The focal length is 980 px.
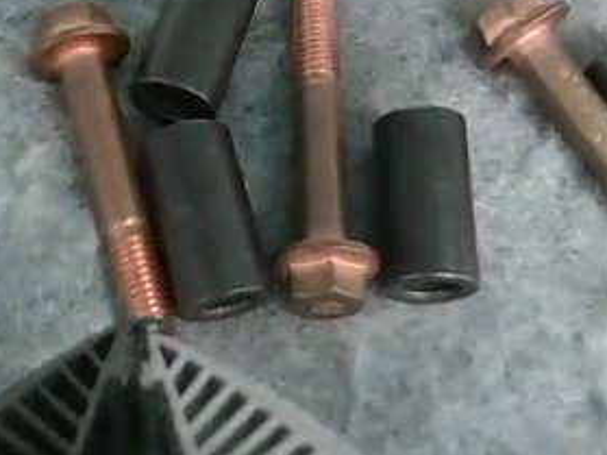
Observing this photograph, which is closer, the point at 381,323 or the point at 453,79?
the point at 381,323

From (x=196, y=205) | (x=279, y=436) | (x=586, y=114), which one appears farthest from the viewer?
(x=586, y=114)

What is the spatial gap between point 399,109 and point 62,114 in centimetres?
6.7

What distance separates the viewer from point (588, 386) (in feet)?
0.618

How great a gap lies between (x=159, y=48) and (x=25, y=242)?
0.045 meters

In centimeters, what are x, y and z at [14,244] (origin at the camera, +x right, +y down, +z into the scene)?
(-5.5, 0.3, 18.2)

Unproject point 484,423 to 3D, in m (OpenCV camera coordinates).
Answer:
(0.032, 0.035, 0.183)

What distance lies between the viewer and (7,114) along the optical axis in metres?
0.191

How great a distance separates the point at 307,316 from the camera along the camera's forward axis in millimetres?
184

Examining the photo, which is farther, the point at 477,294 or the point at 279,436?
the point at 477,294

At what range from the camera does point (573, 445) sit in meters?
0.184

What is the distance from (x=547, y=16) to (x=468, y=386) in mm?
74

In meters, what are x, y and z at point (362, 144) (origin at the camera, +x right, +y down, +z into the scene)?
(0.012, -0.017, 0.199)

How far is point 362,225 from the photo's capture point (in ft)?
0.630

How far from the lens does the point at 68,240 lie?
0.184m

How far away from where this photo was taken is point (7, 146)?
7.42 inches

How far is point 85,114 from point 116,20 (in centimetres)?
2.8

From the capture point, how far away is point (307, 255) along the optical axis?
0.573ft

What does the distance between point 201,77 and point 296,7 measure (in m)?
0.032

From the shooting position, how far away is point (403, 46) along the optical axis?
20.9 cm

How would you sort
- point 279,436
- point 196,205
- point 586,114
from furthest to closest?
1. point 586,114
2. point 196,205
3. point 279,436

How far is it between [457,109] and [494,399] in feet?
0.194
